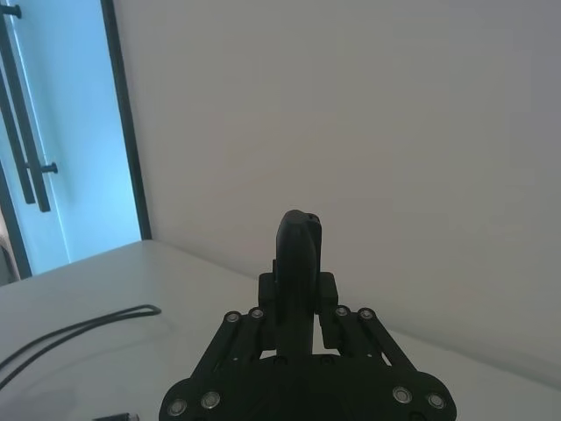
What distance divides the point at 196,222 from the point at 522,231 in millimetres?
488

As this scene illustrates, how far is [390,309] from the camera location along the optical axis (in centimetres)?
41.7

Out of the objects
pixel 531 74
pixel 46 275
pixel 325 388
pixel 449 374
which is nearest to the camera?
pixel 325 388

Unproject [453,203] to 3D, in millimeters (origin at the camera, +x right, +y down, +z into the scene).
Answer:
(171, -8, 342)

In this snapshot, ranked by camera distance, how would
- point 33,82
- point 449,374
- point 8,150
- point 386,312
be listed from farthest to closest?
point 8,150
point 33,82
point 386,312
point 449,374

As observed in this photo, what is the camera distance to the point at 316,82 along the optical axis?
407mm

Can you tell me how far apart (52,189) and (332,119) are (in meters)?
1.167

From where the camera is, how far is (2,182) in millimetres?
1530

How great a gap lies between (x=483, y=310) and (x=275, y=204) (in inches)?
11.11

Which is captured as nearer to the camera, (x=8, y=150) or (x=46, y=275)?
(x=46, y=275)

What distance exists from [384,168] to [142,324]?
341mm

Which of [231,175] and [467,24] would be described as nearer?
[467,24]

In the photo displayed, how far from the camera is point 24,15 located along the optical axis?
992 mm

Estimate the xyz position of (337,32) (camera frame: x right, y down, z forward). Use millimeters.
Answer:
(61, -196, 375)

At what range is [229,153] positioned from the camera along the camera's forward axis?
0.530 meters

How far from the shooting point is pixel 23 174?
1.203 metres

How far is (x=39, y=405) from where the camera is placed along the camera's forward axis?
308mm

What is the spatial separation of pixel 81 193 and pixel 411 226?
99.8 cm

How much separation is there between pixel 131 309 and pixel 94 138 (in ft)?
2.043

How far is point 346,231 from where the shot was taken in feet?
1.412

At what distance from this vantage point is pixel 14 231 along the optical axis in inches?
62.92

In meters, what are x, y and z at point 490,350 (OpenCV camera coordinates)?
(0.215, 0.144, 0.352)
